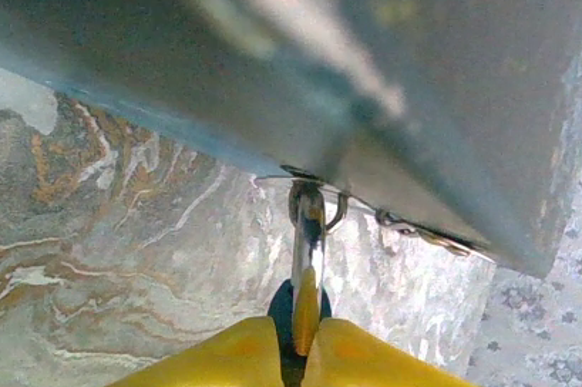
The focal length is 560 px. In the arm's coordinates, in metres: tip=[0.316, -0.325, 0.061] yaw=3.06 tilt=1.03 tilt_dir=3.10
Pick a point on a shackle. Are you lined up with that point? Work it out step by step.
Shackle: at (306, 222)
Spot straight below the gripper: (105, 272)
Offset right in the picture ≈ 0.007 m
Offset up in the picture ≈ 0.023 m
Picture right, in the arm's axes = (cos(yaw), sin(yaw)) = (cos(3.06), sin(3.06)) = (-0.997, 0.082)
Picture up, in the arm's axes = (-sin(yaw), cos(yaw)) = (-0.082, -0.997)
Move = offset right * picture right + offset up * picture up = 0.007 * (-0.997, 0.082) + 0.023 * (-0.082, -0.997) = (-0.009, -0.022) m
New position = tip + move = (0.316, -0.325) + (-0.009, -0.022) = (0.307, -0.347) m
Length of the move = sqrt((-0.009)^2 + (-0.022)^2) = 0.024 m
Lined up (within 0.02 m)? 0.024 >= 0.02, so no
